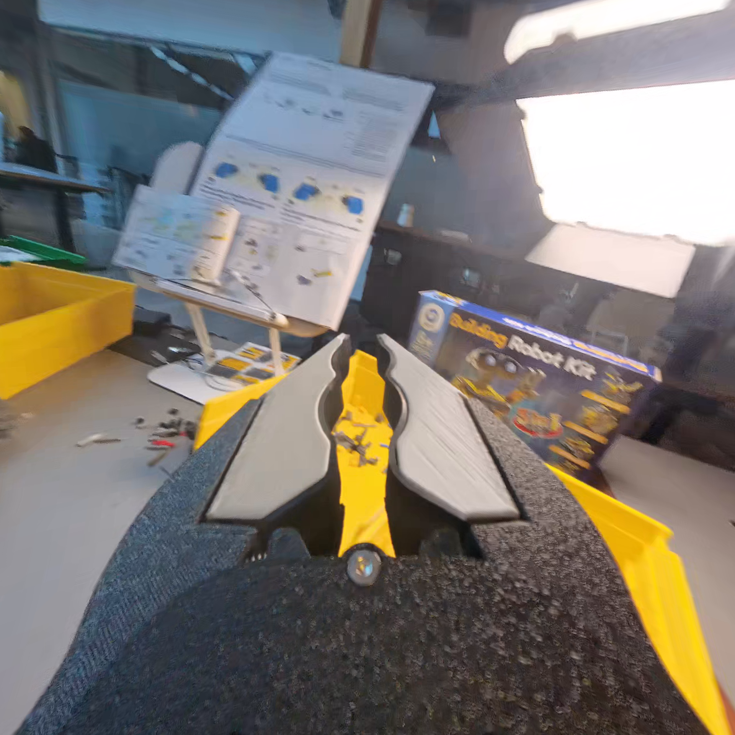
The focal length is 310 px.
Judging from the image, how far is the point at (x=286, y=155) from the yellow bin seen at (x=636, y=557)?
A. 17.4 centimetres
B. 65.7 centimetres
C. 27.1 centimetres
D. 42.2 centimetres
B
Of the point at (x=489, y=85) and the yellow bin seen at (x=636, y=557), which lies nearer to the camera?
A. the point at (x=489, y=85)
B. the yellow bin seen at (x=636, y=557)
A
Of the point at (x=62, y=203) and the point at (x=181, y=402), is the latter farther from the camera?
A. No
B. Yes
A
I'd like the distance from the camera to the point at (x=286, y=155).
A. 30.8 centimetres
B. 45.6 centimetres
B
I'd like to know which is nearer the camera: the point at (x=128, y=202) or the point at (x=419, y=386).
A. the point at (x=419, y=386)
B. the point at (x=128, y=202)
A
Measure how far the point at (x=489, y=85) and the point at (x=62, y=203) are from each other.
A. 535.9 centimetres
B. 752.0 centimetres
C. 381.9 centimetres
C
